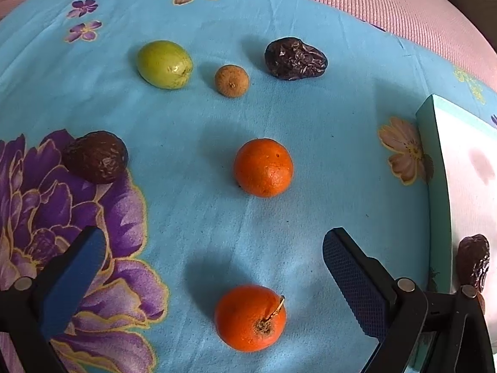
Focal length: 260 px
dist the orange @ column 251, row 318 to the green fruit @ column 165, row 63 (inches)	6.8
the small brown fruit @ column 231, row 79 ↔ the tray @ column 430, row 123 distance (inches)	6.9
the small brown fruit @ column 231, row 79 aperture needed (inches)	1.0
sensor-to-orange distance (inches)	3.9
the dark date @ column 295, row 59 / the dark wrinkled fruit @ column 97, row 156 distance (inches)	6.3
